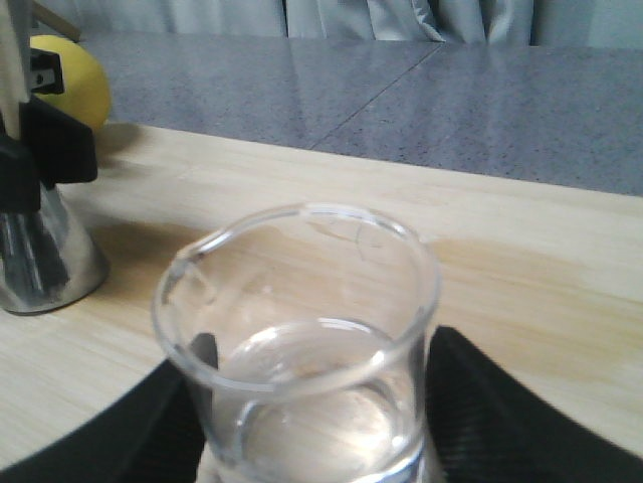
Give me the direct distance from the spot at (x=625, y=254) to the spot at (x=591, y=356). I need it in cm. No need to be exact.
6
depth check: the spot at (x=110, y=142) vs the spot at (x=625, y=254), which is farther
spot at (x=110, y=142)
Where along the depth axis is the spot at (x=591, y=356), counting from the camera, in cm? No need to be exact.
14
